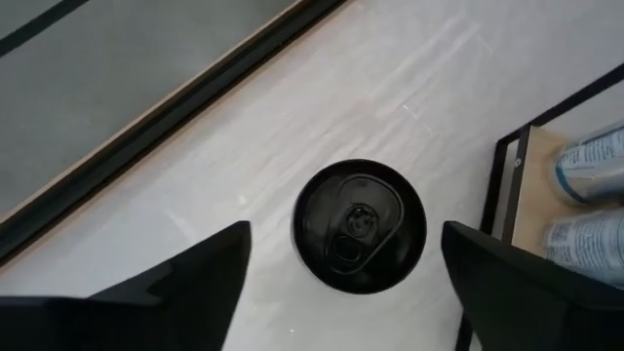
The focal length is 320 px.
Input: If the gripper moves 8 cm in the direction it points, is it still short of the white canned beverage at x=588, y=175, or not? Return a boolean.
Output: true
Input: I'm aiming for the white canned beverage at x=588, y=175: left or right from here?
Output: To center on the white canned beverage at x=588, y=175, the arm must translate right.
